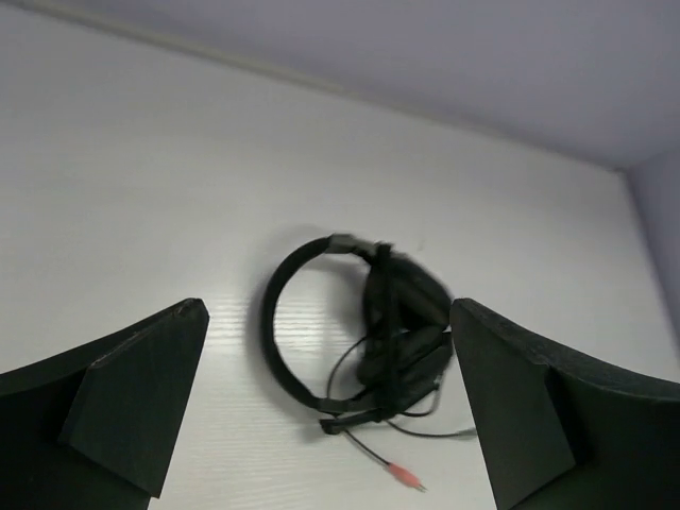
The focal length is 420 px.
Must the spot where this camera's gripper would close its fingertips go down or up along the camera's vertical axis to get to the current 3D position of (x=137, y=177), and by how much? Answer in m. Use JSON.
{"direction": "up", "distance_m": 0.092}

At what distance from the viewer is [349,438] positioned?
0.37 meters

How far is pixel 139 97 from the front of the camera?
0.40 metres

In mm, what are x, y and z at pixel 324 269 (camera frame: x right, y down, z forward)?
(-19, 8, 421)

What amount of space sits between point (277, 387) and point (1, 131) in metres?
0.32

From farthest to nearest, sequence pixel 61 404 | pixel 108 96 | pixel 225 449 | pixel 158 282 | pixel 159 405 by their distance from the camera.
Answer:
pixel 108 96 → pixel 158 282 → pixel 225 449 → pixel 159 405 → pixel 61 404

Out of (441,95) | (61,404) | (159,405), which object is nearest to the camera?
(61,404)

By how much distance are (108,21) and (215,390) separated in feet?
1.26

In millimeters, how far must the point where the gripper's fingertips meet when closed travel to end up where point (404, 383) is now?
223

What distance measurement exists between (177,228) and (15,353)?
15.1 cm

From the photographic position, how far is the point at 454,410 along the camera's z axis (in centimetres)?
42.7

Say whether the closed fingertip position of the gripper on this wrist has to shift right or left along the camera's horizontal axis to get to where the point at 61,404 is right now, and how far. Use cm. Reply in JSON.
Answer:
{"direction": "left", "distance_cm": 4.6}

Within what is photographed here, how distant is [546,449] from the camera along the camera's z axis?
0.08 meters

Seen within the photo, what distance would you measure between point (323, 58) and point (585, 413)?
1.649 ft

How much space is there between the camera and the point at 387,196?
0.49m

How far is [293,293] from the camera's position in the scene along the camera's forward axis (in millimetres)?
399

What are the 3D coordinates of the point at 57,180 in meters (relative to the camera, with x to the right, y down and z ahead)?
(-0.240, -0.068, 0.347)

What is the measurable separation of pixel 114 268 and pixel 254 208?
0.448 ft

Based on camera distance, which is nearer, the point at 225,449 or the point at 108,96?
the point at 225,449

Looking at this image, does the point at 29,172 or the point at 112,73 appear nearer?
the point at 29,172

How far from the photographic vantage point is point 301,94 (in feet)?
1.60

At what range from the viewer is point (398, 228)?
478 mm

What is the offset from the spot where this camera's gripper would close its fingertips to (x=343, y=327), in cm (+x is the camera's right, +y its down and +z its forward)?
(0.6, 4.9, 25.9)

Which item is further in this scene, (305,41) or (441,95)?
(441,95)

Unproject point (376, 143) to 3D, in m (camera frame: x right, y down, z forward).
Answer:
(0.041, -0.143, 0.510)

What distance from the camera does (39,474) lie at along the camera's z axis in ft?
0.24

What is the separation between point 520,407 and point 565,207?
24.28 inches
